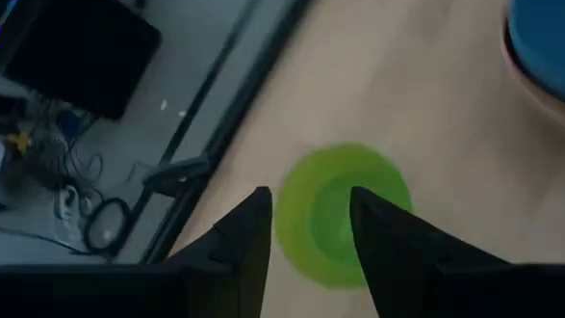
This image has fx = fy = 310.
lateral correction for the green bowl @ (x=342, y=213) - Right.
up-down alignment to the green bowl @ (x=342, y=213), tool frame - Down 100 millimetres.
